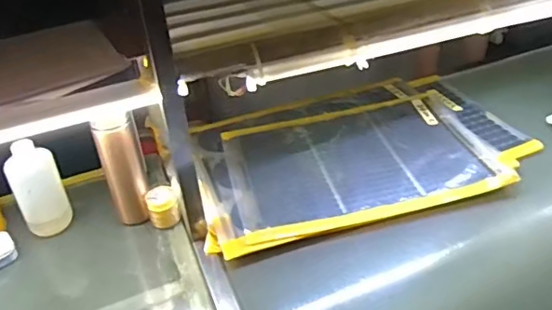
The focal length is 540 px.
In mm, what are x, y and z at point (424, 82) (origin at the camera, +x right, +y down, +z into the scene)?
(369, -182, 1333)

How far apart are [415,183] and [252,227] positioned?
0.305 m

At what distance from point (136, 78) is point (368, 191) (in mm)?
450

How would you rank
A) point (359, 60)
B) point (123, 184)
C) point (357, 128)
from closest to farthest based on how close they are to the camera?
1. point (359, 60)
2. point (123, 184)
3. point (357, 128)

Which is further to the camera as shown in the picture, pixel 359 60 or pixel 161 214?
pixel 161 214

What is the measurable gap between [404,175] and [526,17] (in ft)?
1.183

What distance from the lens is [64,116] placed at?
829 mm

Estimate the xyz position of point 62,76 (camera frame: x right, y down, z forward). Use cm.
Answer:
(-29.8, -11.1, 76.3)

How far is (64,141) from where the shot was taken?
100.7 centimetres

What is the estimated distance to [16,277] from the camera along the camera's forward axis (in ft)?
3.181

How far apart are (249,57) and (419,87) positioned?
64.6 centimetres

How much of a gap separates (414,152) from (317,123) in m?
0.236

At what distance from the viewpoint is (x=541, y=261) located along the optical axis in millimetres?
1073

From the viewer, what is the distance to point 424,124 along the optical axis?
3.774 ft

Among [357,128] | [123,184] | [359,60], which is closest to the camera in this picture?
[359,60]

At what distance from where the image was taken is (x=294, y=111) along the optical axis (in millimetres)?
1280

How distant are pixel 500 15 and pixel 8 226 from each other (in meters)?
0.955

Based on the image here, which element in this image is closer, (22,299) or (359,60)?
(359,60)

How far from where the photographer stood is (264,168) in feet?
3.539

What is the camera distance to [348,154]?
1.085 m

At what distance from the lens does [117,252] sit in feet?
3.355

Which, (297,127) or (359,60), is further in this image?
(297,127)

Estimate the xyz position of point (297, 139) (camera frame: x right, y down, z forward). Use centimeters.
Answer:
(4.6, -3.5, 114.8)
